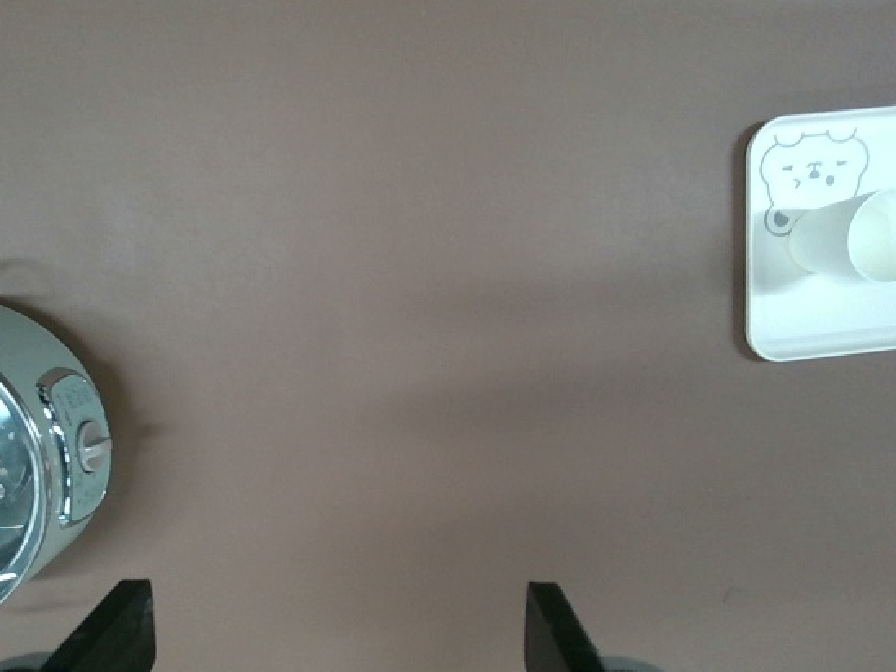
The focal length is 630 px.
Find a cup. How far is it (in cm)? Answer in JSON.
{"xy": [842, 238], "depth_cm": 50.9}
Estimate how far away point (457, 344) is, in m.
0.58
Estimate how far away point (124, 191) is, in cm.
54.2
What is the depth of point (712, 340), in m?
0.60
